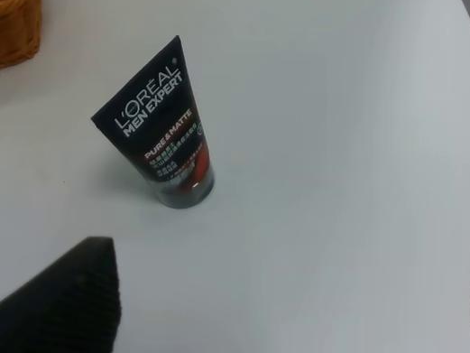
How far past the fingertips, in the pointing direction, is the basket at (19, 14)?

38.6 centimeters.

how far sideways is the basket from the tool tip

22.3 centimeters left.

